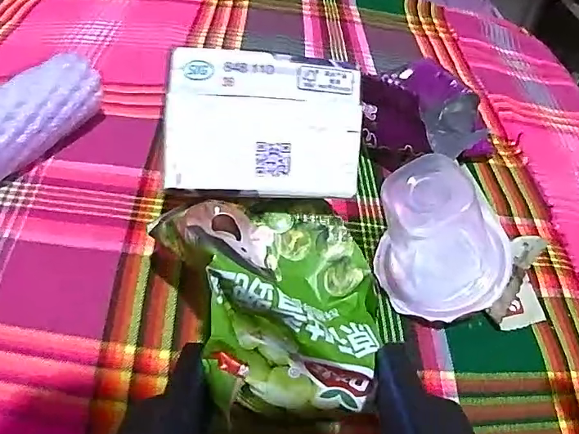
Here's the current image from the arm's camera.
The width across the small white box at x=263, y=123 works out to 0.05 meters.
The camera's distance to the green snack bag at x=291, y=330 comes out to 0.11 meters.
